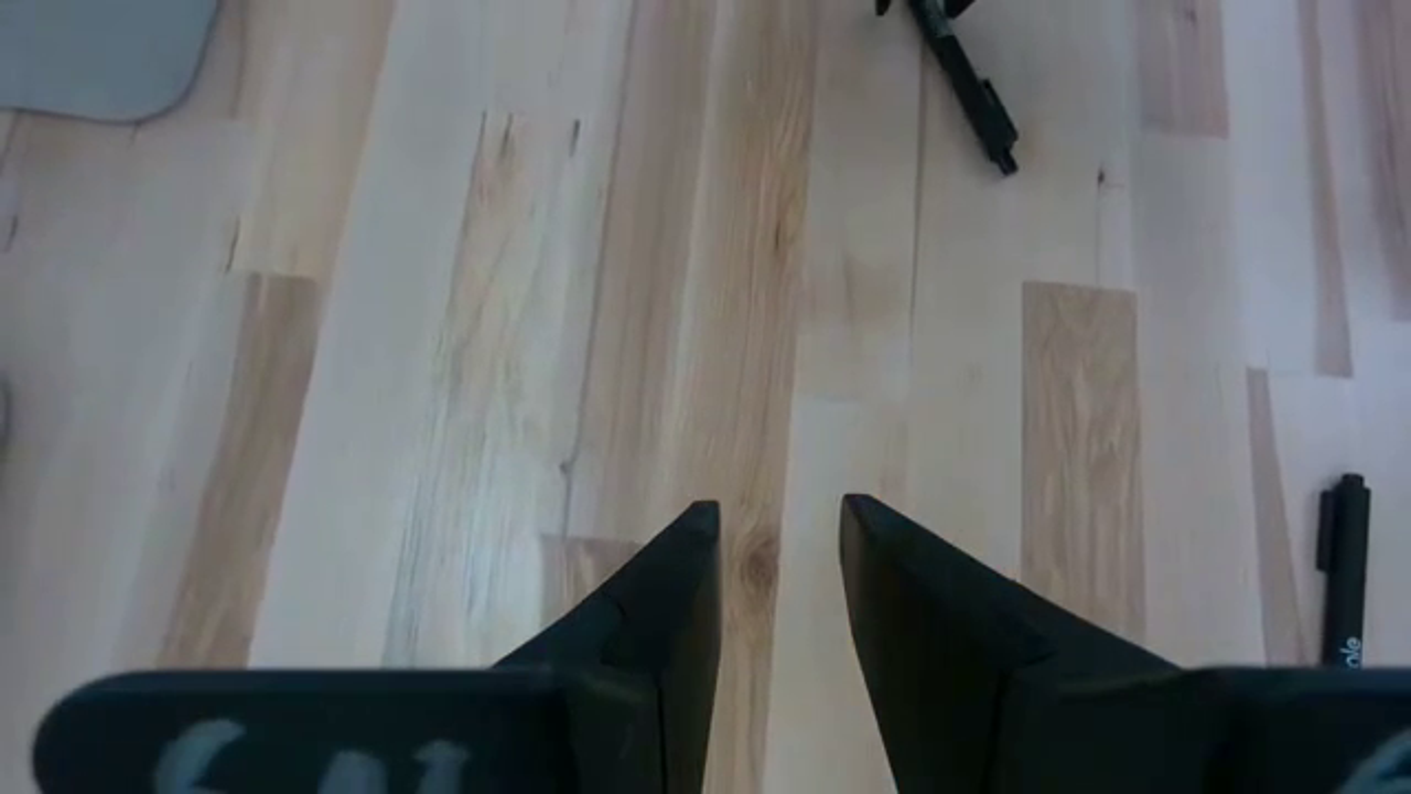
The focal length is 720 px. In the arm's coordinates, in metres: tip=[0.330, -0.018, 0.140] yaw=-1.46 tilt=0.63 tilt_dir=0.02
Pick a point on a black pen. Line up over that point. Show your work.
Black pen: pixel (1345, 503)
Going straight down, the gripper lands at: (718, 573)
Offset right in the image ≈ 0.231 m
Offset up in the image ≈ 0.024 m
Image right, in the arm's axes = (cos(yaw), sin(yaw)) = (cos(-1.46), sin(-1.46)) = (0.111, -0.994)
Image up, in the arm's axes = (-sin(yaw), cos(yaw)) = (0.994, 0.111)
Move = offset right * image right + offset up * image up = 0.231 * (0.111, -0.994) + 0.024 * (0.994, 0.111) = (0.049, -0.227) m
New position = tip + move = (0.330, -0.018) + (0.049, -0.227) = (0.379, -0.245) m
Distance to move = sqrt(0.049^2 + (-0.227)^2) = 0.232 m
Lined up before the move (within 0.02 m)? 0.232 >= 0.02, so no
